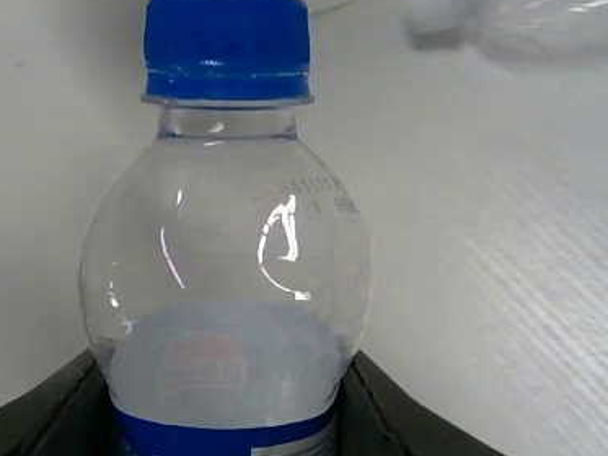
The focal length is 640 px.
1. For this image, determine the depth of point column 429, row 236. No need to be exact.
Roughly 12 inches.
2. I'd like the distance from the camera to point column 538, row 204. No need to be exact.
Roughly 12 inches.
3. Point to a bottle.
column 224, row 373
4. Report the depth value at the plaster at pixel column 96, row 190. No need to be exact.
This photo doesn't show any plaster.
